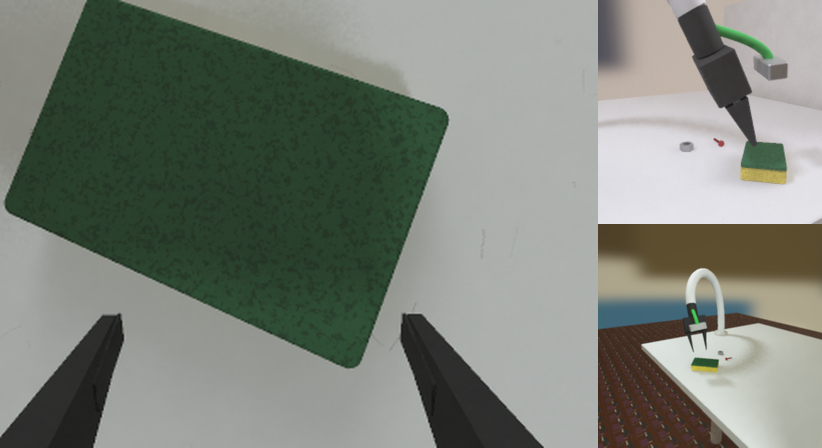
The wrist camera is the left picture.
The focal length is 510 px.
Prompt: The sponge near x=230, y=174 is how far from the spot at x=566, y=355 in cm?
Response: Roughly 10.8 centimetres

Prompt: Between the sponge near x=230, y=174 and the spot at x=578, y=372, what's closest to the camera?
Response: The sponge near x=230, y=174

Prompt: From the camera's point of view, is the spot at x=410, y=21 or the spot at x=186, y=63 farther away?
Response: The spot at x=410, y=21

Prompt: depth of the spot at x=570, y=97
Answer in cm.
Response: Roughly 16.0 centimetres

